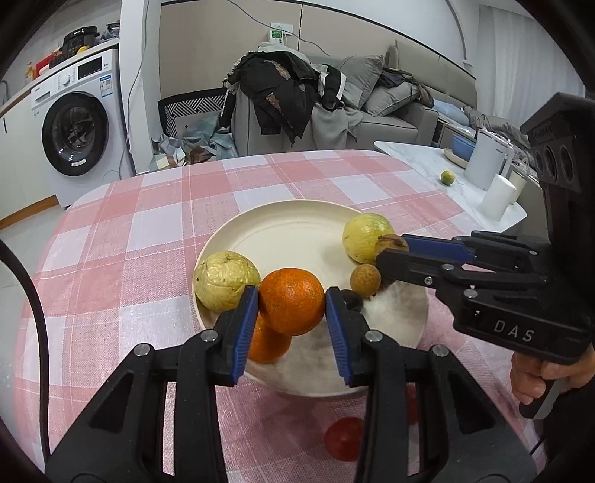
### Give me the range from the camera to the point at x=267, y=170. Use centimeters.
approximately 38.6 cm

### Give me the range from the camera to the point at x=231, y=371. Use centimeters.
approximately 6.2 cm

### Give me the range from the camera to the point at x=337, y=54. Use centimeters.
approximately 157.8 cm

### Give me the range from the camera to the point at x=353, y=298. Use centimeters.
approximately 17.9 cm

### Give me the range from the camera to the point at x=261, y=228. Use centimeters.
approximately 25.7 cm

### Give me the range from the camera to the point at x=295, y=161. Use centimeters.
approximately 42.1 cm

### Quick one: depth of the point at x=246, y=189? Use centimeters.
approximately 33.5 cm

